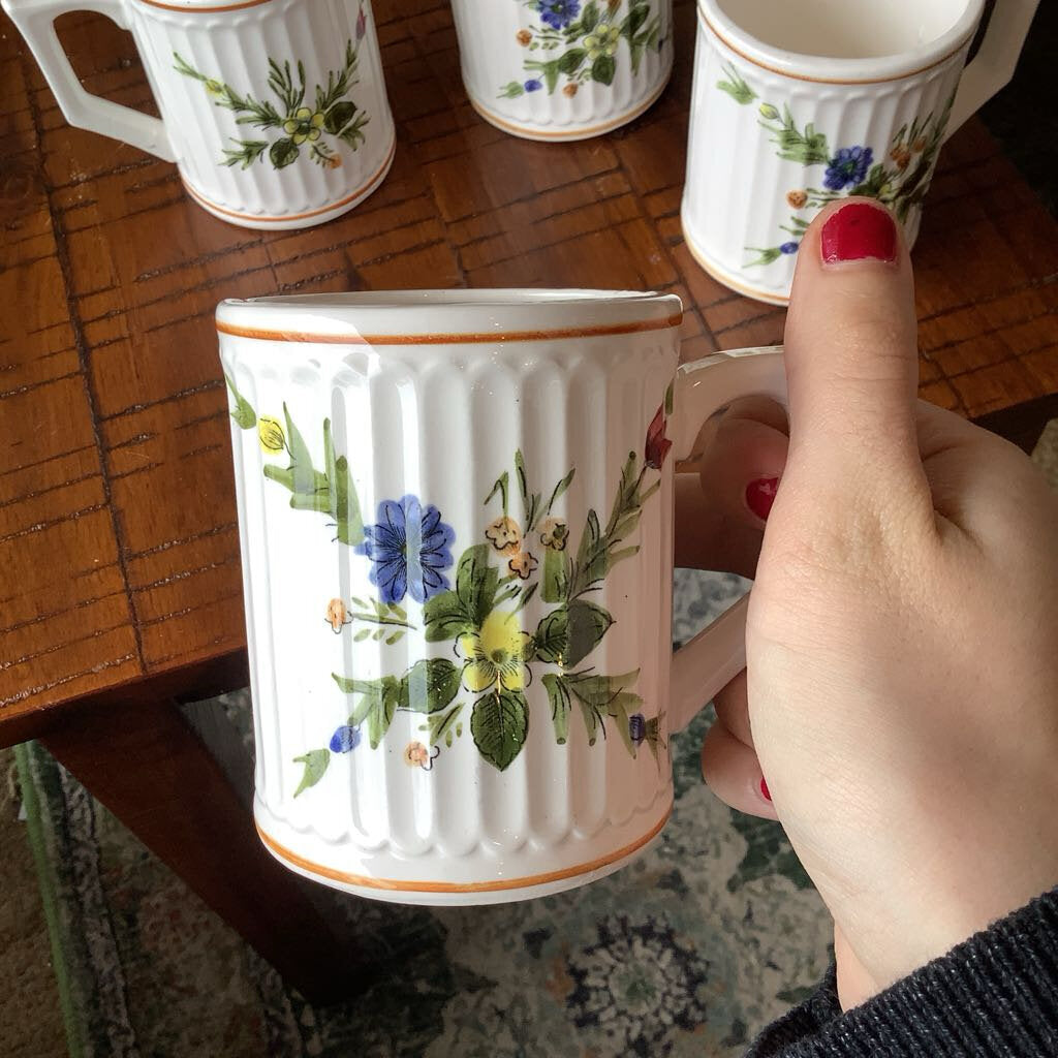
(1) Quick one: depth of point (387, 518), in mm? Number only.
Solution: 294
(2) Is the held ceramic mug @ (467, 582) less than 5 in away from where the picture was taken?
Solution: No
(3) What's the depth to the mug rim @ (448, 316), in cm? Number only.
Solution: 28.5
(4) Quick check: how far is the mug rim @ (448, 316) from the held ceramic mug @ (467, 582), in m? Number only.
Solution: 0.046
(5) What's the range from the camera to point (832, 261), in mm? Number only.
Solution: 322
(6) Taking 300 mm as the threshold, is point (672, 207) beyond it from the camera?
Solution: Yes
